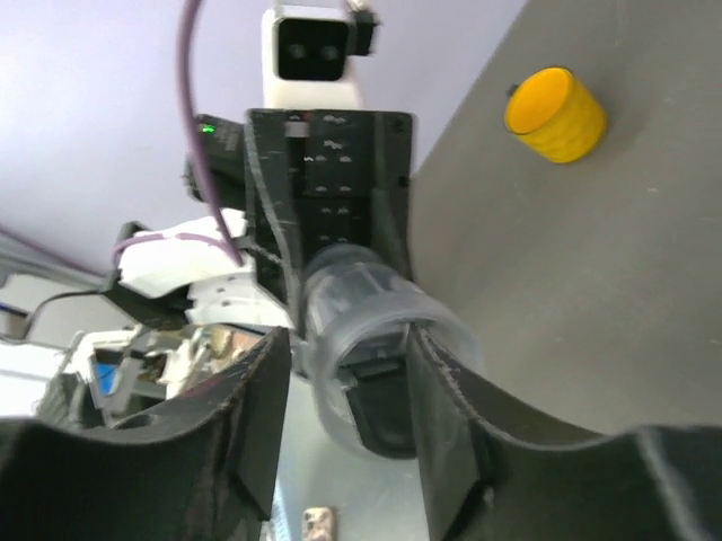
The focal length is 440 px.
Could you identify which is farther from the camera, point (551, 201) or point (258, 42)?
point (258, 42)

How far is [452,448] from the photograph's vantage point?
0.275 ft

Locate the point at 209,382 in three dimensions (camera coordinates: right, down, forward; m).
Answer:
(-0.033, 0.024, 0.096)

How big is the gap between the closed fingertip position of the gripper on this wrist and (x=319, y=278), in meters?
0.050

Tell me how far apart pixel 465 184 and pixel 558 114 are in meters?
0.224

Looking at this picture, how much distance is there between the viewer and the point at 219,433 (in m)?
0.071

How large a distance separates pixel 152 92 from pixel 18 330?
436 millimetres

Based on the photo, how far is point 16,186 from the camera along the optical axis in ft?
2.212

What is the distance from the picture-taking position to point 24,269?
0.712 metres

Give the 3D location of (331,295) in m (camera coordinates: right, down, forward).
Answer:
(-0.011, 0.008, 0.166)

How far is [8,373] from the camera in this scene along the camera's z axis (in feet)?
11.188

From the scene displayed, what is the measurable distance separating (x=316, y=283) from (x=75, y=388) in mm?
644

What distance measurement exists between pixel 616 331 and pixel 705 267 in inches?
3.82

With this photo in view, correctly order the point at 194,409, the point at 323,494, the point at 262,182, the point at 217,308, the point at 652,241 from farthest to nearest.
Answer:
the point at 323,494 > the point at 217,308 > the point at 652,241 > the point at 262,182 > the point at 194,409

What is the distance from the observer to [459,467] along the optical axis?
7.8cm

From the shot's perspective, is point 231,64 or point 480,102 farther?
point 480,102

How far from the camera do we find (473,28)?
757 mm

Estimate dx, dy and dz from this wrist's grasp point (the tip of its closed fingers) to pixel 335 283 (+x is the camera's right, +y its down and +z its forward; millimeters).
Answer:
(-6, -17, 25)

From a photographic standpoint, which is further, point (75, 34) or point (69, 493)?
point (75, 34)

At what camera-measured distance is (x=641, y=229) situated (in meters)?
0.458

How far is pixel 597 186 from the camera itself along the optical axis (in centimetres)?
51.6

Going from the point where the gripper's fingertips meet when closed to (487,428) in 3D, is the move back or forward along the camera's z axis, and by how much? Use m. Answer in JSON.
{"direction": "back", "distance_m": 0.079}

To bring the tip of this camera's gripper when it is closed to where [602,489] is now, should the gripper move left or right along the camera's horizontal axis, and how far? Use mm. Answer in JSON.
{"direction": "right", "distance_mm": 26}

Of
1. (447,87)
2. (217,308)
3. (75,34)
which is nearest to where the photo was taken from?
(217,308)

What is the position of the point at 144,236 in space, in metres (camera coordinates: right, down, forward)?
(-0.238, -0.042, 0.485)

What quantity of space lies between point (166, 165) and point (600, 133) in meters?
0.636

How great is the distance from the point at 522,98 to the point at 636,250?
231 mm
